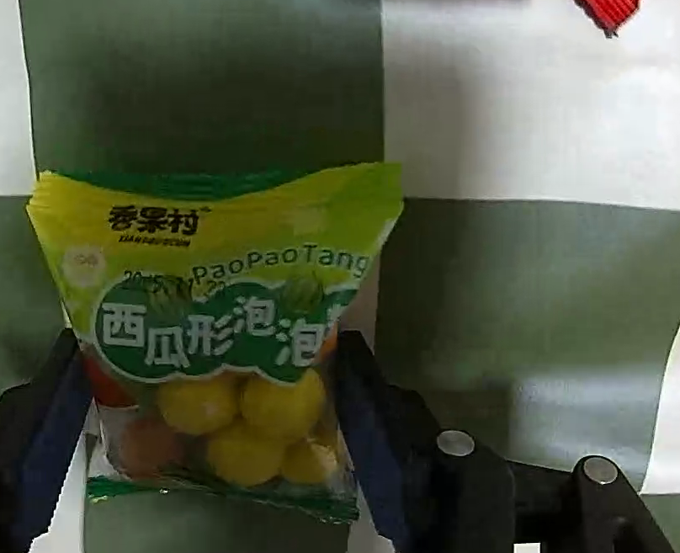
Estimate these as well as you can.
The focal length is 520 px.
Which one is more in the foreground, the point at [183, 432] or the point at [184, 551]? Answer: The point at [183, 432]
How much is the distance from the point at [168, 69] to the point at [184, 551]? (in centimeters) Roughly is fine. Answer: 14 centimeters
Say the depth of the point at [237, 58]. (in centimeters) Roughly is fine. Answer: 9 centimeters
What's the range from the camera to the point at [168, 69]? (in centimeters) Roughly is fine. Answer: 9 centimeters
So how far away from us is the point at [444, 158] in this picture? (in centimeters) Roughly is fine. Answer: 9 centimeters
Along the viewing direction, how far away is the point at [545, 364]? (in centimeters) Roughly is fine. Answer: 11 centimeters
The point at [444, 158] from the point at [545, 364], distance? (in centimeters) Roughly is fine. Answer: 5 centimeters
